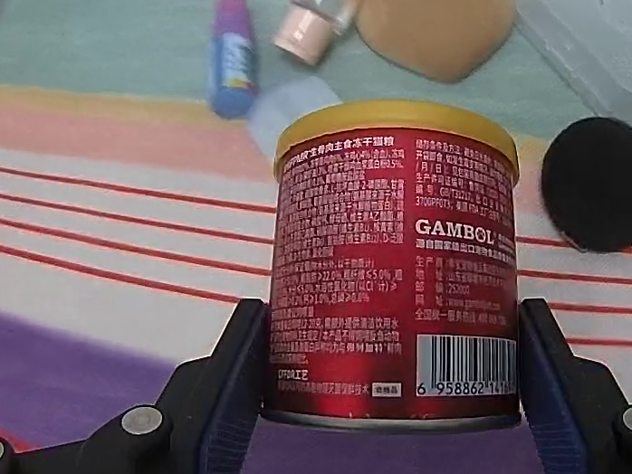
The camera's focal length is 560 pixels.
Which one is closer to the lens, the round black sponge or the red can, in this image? The red can
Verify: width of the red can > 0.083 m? No
